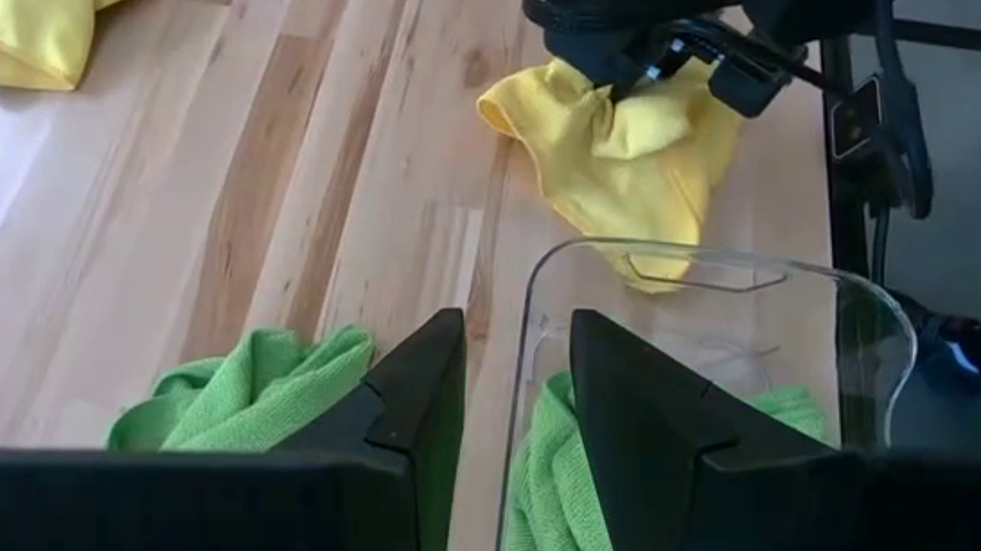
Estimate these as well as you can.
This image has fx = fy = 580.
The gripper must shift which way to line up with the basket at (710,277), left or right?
The basket at (710,277) lies to the gripper's right.
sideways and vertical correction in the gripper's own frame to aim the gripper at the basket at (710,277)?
The in-plane displacement from the gripper axis to the basket at (710,277) amounts to 5.6 inches right and 3.7 inches down.
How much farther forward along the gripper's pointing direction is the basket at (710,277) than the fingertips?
The remaining forward travel before the fingers are even with the basket at (710,277) is 9.7 inches.
